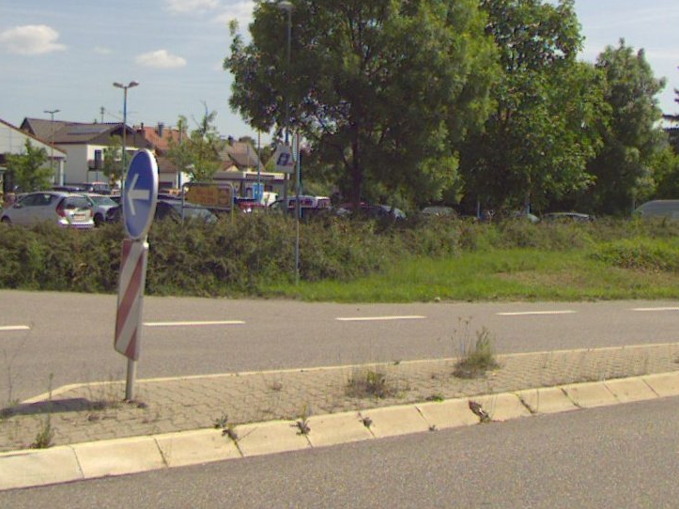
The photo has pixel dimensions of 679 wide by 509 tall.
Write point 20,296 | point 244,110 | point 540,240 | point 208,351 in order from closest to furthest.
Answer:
point 208,351 < point 20,296 < point 244,110 < point 540,240

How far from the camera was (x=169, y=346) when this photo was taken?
375 inches

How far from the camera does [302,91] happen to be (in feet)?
73.2

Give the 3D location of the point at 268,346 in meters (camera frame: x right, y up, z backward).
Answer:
(-0.77, -0.93, -9.81)

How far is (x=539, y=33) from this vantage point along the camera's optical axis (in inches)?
1225

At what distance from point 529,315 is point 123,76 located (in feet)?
97.2

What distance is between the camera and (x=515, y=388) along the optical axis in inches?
283

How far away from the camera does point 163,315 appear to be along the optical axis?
12.1 metres

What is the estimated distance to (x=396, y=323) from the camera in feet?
39.9

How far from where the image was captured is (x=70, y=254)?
52.9ft

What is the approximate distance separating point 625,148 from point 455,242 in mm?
17411

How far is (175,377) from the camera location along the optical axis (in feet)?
22.7

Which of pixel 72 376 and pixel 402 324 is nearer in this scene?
pixel 72 376

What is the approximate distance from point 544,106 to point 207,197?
47.7ft

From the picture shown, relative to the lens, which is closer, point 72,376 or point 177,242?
point 72,376

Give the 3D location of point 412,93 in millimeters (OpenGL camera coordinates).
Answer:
(1688, 3644, -21848)

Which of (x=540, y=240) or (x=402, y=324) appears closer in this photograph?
(x=402, y=324)

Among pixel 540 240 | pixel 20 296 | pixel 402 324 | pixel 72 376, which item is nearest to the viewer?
pixel 72 376

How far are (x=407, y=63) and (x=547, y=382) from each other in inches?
589

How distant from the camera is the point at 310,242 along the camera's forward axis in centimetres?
1845

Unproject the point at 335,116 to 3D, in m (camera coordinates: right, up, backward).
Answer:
(-0.14, 3.75, -26.25)

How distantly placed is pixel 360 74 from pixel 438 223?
4098mm

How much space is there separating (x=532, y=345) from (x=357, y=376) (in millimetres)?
3160
